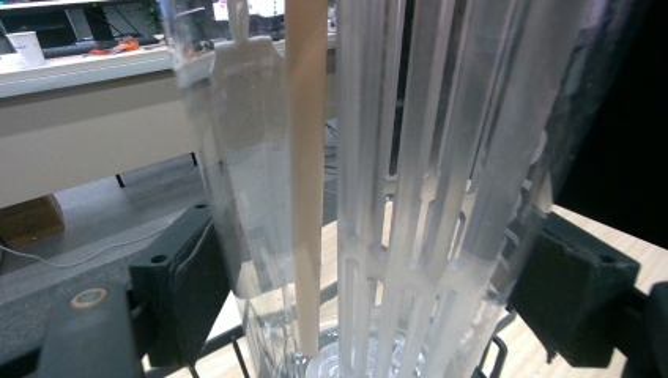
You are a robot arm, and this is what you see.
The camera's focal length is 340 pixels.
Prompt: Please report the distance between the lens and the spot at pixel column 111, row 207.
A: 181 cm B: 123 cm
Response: A

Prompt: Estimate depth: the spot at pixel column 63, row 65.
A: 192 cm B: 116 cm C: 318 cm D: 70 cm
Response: B

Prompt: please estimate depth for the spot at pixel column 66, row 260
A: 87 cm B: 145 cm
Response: B

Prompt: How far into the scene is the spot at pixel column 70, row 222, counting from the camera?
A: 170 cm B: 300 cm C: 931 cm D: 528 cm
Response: A

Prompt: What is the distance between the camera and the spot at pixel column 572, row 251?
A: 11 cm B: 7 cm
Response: B

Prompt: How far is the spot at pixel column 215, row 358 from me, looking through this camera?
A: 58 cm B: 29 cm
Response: B

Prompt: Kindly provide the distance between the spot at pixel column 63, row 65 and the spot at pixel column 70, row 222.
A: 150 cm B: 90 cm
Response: B

